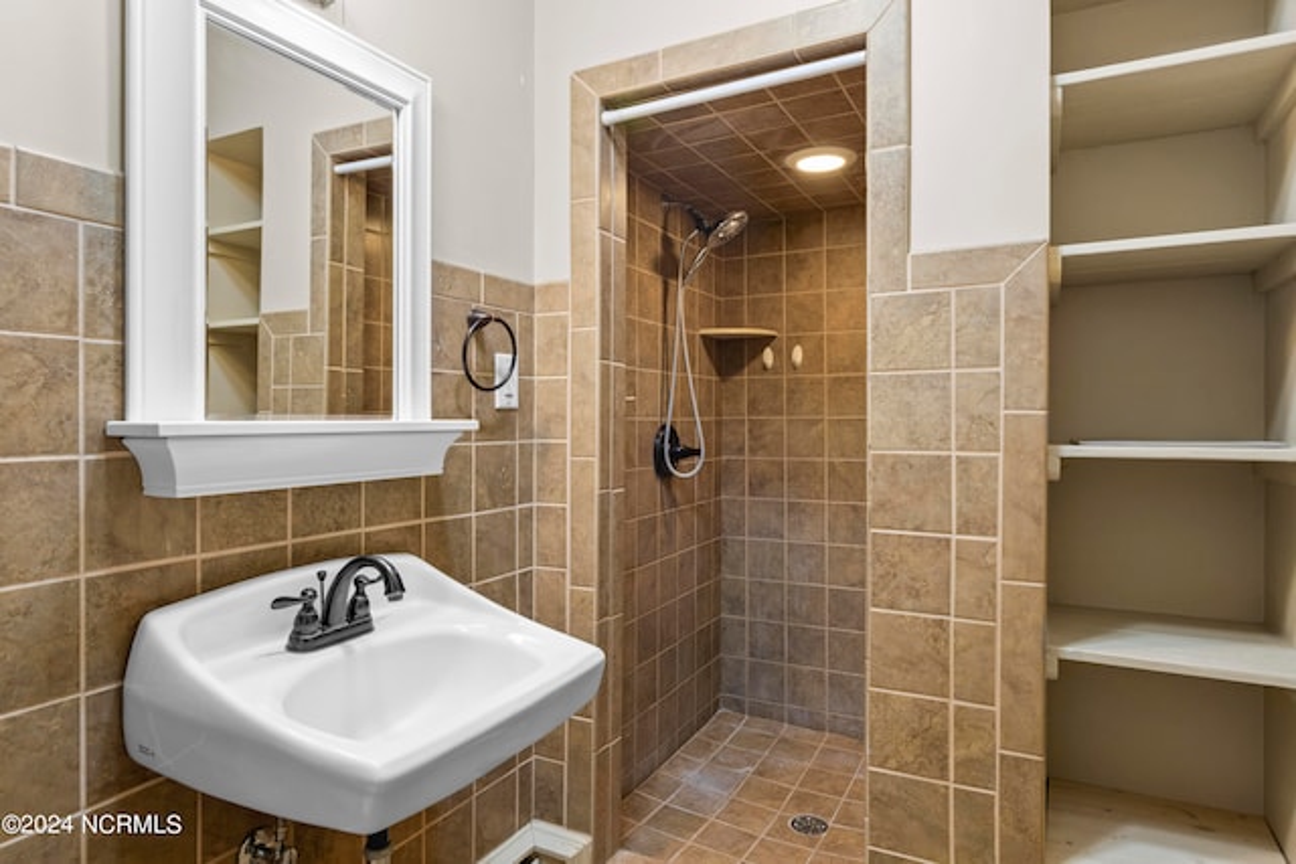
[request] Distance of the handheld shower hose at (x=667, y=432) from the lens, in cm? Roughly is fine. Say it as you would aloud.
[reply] two hundred twenty-six centimetres
